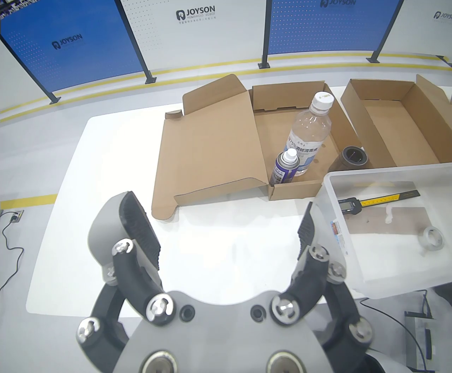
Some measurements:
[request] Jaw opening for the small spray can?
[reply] approx. 4.0 cm
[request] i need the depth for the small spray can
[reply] approx. 30.4 cm
